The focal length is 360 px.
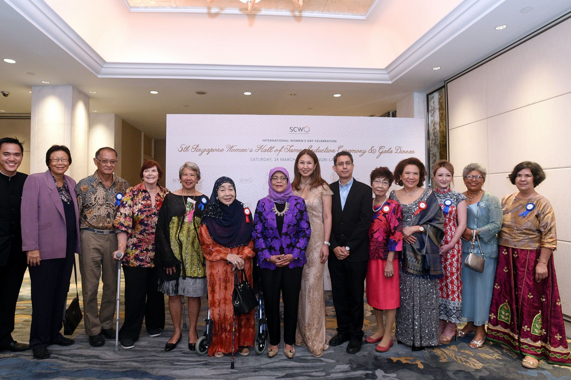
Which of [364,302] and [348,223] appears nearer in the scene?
[348,223]

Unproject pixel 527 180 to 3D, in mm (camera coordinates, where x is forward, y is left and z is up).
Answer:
(3087, -2000, 81)

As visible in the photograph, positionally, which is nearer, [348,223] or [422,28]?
[348,223]

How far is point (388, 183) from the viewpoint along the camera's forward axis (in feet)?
10.5

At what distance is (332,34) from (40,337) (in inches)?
205

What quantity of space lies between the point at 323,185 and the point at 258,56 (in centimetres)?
300

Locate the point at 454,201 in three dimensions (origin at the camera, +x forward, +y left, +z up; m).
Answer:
(3.23, -1.48, -0.10)

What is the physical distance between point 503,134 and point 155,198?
411 cm

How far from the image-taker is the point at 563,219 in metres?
3.75

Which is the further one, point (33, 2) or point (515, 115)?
point (515, 115)

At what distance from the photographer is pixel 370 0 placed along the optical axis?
498 centimetres

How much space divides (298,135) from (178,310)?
2715mm

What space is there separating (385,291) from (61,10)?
452 cm

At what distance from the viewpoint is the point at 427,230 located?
9.87 feet

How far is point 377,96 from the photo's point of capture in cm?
649

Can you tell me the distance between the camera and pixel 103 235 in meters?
3.14

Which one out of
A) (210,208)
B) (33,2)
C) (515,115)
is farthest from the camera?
(515,115)

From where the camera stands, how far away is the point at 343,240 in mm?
3103

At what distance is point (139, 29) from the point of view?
513 centimetres

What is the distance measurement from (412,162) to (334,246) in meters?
0.98

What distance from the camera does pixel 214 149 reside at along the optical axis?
15.4 ft

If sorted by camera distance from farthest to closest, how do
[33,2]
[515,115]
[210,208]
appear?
[515,115] > [33,2] > [210,208]

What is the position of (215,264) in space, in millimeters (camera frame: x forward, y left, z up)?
(2873, 568, -599)
